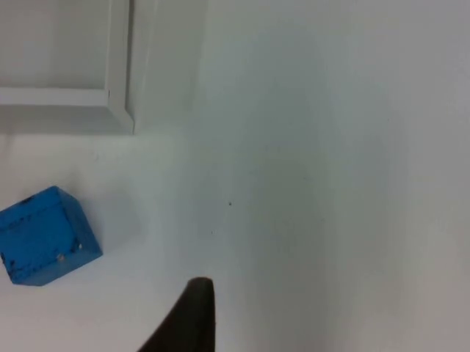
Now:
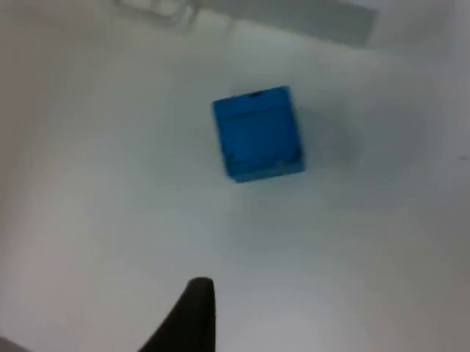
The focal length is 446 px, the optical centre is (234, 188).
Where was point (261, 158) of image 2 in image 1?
[43, 257]
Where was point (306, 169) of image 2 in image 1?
[103, 253]
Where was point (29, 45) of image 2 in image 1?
out of view
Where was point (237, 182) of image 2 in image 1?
[39, 285]
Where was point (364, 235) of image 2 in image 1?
[169, 298]
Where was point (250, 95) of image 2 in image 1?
[21, 203]
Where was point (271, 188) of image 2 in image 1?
[75, 281]
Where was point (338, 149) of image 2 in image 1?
[129, 228]
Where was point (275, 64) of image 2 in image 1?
[55, 167]
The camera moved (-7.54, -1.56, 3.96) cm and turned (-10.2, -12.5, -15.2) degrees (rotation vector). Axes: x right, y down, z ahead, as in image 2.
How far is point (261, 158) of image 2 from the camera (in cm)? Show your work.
Match in image 1: (43, 257)
Lens distortion: small
With the camera's turn undone = (43, 257) rotated by (10.2, 12.5, 15.2) degrees = (149, 139)
Disparity in x = 149 − 261 = -112 px
Pixels from centre = 149 − 234 = -85 px
Depth = (focal length × move right − pixels from centre × move ahead) / disparity = (446 × (-7.54) − (-85) × 3.96) / (-112) = (-3362.84 − (-336.6)) / (-112) = -3026.24 / (-112) = 27.0 cm
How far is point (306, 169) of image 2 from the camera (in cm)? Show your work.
Match in image 1: (103, 253)
Lens distortion: small
With the camera's turn undone = (103, 253) rotated by (10.2, 12.5, 15.2) degrees = (202, 150)
Disparity in x = 202 − 306 = -104 px
Pixels from centre = 202 − 234 = -32 px
Depth = (focal length × move right − pixels from centre × move ahead) / disparity = (446 × (-7.54) − (-32) × 3.96) / (-104) = (-3362.84 − (-126.72)) / (-104) = -3236.12 / (-104) = 31.1 cm
